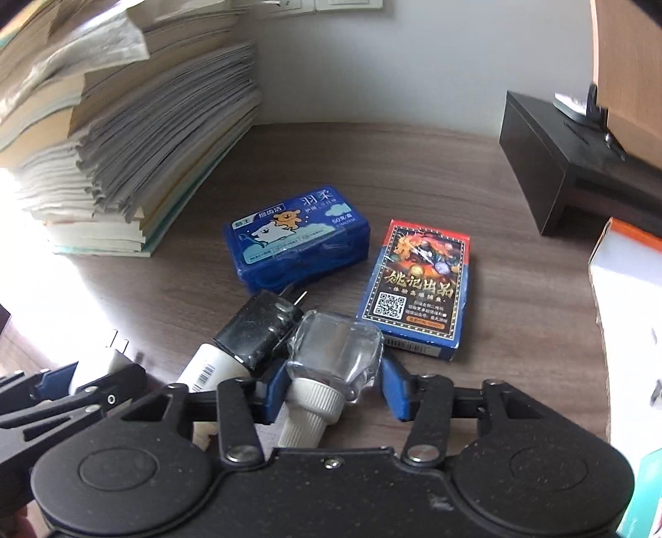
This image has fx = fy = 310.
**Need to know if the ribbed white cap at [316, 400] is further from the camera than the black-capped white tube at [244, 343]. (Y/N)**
N

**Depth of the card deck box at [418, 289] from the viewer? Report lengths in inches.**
Estimated at 6.9 in.

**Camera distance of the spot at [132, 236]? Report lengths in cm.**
I'd say 23.4 cm.

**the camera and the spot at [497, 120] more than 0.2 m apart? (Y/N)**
Y

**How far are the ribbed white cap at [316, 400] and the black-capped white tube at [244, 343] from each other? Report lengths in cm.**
Just about 5.9 cm.

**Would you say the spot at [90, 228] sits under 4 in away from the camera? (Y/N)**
N

